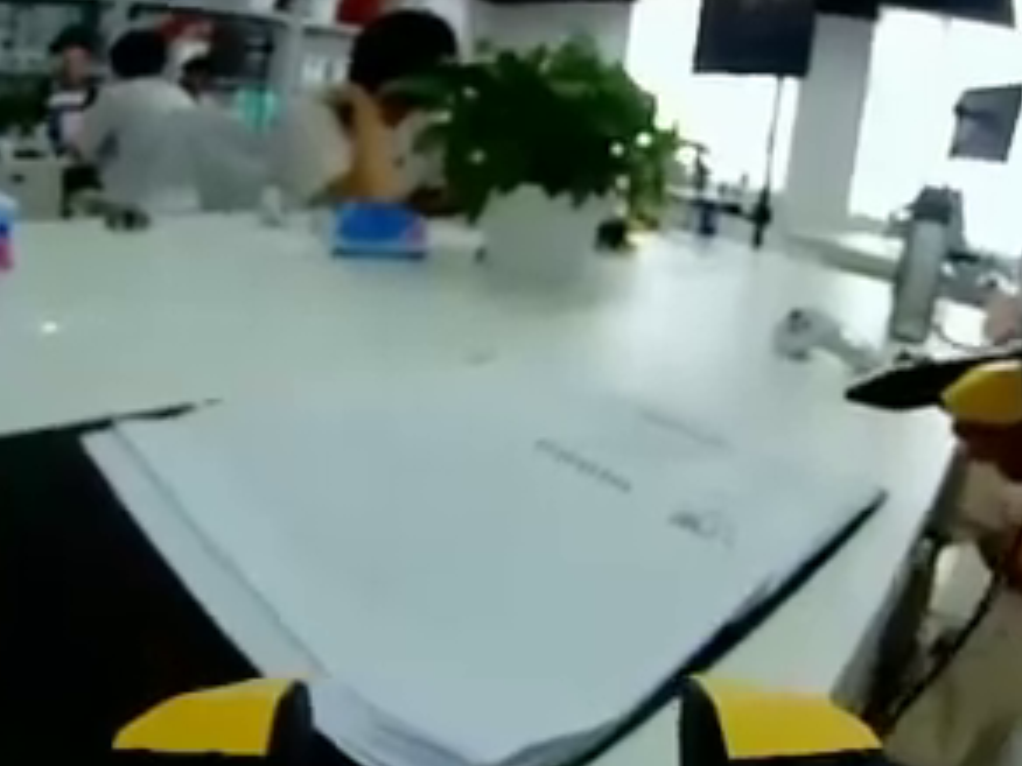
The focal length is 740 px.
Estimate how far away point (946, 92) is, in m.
4.32
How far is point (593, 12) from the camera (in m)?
5.91
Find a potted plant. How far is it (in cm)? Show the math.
Position in the image: (554, 145)
Edges: (455, 205), (650, 96)
Span in pixels = sqrt((650 - 455)^2 + (205 - 96)^2) = 223 px
Actual span ≈ 26.6 cm
Depth = focal length * actual span / span in pixels = 740 * 26.6 / 223 = 88.3 cm
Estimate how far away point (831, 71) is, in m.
4.79
